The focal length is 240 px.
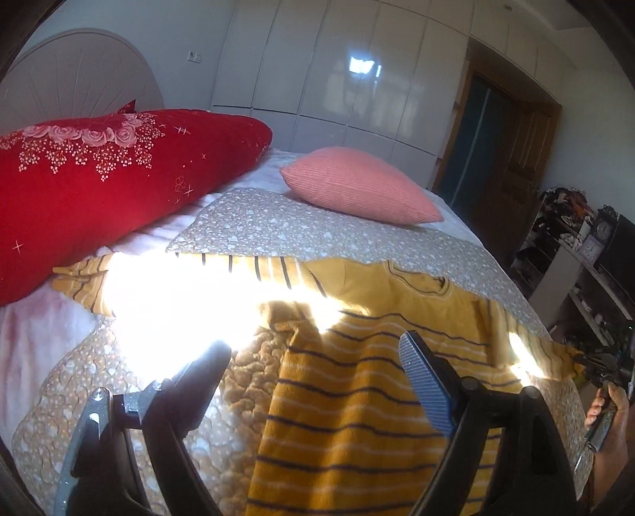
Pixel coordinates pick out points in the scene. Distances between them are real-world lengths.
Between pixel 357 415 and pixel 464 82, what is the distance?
10.247ft

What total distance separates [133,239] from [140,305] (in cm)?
17.5

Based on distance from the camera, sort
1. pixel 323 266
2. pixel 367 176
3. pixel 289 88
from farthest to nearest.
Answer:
pixel 289 88, pixel 367 176, pixel 323 266

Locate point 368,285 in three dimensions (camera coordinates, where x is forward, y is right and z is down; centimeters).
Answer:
(37.7, 8.3, 3.2)

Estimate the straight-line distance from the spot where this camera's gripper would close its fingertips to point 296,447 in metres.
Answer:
0.123

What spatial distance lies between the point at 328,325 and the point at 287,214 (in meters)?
0.293

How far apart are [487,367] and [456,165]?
3.124 metres

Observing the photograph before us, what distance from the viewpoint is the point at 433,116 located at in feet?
5.361

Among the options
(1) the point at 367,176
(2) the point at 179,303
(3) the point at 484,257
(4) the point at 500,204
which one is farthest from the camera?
(4) the point at 500,204

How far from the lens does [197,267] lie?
1.081 ft

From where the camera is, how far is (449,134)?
214.2 centimetres

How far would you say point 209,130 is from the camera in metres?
0.483

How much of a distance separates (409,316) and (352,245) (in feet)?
0.657

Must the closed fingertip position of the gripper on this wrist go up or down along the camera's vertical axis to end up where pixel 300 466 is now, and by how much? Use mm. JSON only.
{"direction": "down", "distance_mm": 127}

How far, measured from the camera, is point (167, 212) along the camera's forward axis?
0.399 meters

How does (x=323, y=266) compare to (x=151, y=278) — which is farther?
(x=323, y=266)

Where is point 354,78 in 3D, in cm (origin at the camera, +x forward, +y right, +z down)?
(154.9, 31.7, -153.0)

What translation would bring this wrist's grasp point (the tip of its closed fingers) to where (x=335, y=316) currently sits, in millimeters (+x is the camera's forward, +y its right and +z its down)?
(184, 27, 32)

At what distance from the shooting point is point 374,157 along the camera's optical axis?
62.3 centimetres

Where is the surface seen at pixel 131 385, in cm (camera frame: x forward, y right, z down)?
(16.4, -17.6, 11.5)

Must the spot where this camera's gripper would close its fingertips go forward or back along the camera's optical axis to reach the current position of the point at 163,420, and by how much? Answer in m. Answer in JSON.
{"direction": "back", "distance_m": 0.080}

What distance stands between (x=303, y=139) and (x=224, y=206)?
5.571ft

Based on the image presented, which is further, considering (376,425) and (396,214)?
(396,214)

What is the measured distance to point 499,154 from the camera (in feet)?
7.306

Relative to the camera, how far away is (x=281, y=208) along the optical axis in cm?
55.3

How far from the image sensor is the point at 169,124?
1.192 feet
